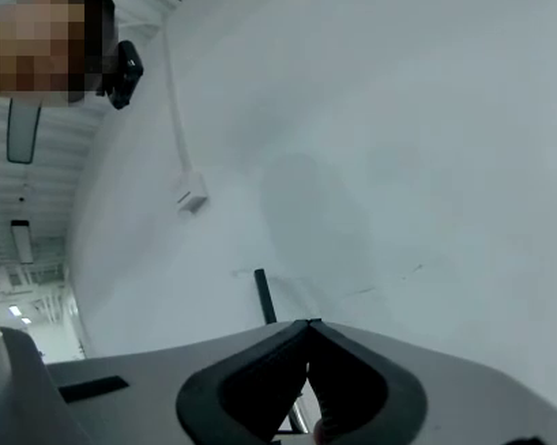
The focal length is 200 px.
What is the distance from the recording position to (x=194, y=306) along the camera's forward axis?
616 mm

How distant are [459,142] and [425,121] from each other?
7.3cm

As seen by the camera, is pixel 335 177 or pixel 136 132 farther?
pixel 136 132

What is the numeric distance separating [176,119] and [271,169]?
0.481 meters

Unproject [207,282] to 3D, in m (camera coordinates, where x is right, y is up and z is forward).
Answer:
(-0.205, -0.171, 0.577)

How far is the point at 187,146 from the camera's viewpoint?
24.48 inches

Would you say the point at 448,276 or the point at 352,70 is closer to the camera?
the point at 448,276

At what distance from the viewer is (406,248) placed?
0.317 metres

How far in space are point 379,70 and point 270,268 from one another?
49.3cm

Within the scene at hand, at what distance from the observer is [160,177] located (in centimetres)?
70.7

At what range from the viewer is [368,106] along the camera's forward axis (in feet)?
1.122

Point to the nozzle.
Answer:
(266,298)

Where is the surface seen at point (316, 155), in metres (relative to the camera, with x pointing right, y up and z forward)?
(0.076, 0.137, 0.401)

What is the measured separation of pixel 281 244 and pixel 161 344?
76.2 cm

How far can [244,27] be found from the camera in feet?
1.689

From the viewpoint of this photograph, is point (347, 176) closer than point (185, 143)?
Yes

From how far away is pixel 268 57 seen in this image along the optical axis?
463 millimetres

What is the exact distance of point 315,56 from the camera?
395 millimetres
